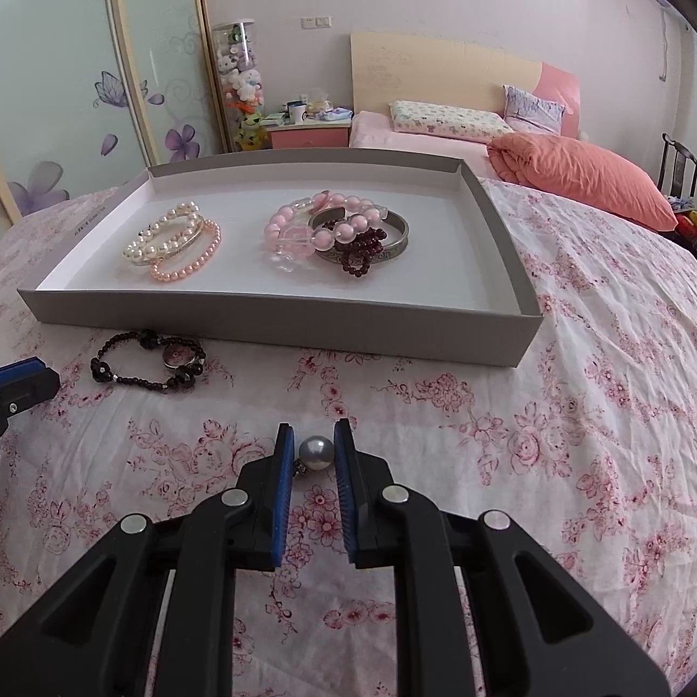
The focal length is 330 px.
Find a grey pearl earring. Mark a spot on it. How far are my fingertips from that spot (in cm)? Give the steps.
Where the fingertips would meet: pixel (316, 441), depth ≈ 12.9 cm
Grey pearl earring: pixel (316, 450), depth ≈ 11.7 cm
Ahead = object depth - fingertip depth = 11.7 - 12.9 = -1.2 cm
Right of the fingertips ≈ 0.0 cm
Down from the fingertips ≈ 0.0 cm
Distance = √(ahead² + right² + down²) = √((-1.2)² + 0.0² + 0.0²) = 1.2 cm
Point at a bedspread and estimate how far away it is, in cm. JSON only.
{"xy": [584, 431], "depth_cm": 11.3}
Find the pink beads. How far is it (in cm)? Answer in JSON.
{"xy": [323, 239], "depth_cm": 18.2}
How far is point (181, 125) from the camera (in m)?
1.396
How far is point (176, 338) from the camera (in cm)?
16.0
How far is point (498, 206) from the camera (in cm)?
24.6
